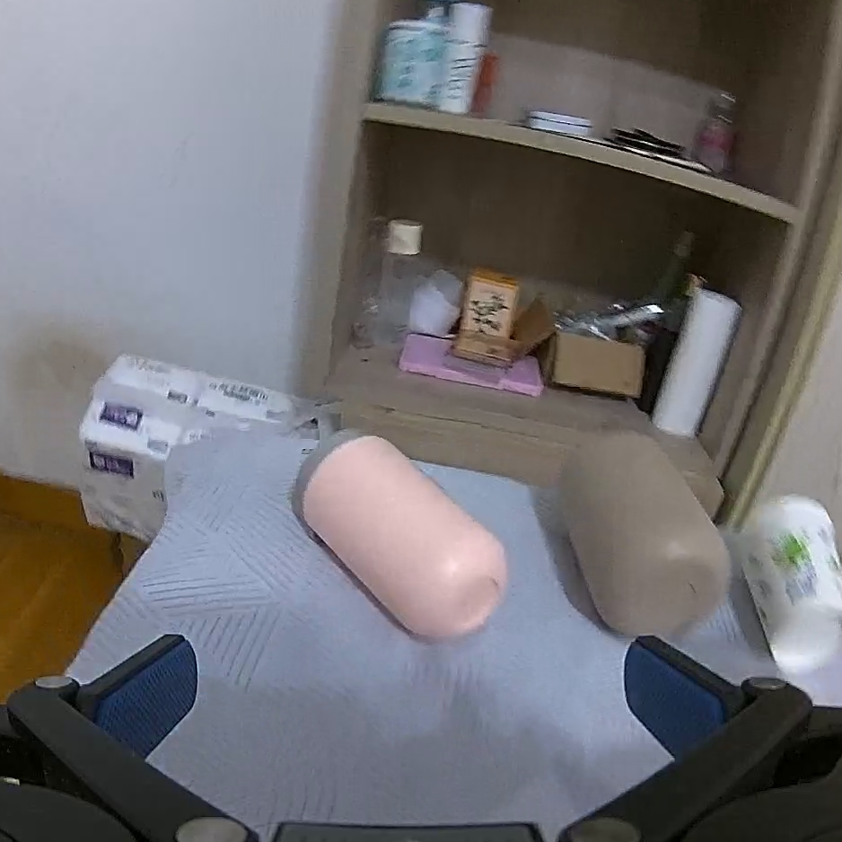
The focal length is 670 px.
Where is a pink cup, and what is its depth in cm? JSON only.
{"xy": [417, 552], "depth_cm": 30.2}
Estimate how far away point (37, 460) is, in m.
1.255
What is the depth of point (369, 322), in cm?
84.5
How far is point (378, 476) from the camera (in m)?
0.331
